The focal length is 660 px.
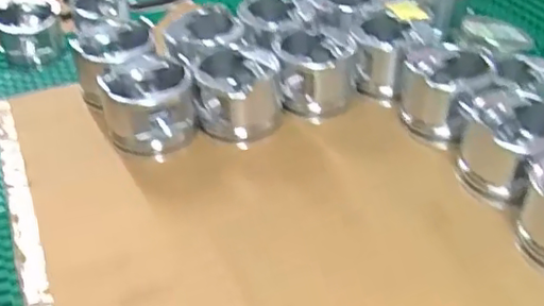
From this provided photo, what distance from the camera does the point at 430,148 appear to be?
2.372 feet

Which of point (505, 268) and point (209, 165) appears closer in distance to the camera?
point (505, 268)

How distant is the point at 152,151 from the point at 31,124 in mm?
198

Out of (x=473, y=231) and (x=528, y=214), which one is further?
(x=473, y=231)

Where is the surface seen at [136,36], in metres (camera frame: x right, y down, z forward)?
(-0.161, -0.138, 0.784)

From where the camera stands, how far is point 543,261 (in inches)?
22.89

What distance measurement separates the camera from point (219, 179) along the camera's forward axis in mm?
690

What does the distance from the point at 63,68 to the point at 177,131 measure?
440 mm

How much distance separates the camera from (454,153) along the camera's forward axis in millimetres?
708

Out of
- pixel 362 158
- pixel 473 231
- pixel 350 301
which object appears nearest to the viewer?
pixel 350 301

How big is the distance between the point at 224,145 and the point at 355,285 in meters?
0.23

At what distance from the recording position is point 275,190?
26.28 inches

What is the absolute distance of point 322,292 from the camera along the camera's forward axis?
569 mm

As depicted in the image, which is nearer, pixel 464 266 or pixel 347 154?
pixel 464 266

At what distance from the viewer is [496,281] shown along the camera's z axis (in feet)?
1.92

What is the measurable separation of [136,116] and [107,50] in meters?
0.09

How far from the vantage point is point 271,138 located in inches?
28.60

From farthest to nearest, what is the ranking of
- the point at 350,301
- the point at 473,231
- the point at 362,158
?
the point at 362,158 → the point at 473,231 → the point at 350,301

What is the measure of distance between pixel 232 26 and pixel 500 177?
14.71 inches

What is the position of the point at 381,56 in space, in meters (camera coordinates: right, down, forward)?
(0.130, -0.114, 0.772)

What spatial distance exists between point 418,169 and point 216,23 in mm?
317

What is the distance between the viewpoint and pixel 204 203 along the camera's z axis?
2.187ft

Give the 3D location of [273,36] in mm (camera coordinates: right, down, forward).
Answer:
(2, -137, 770)
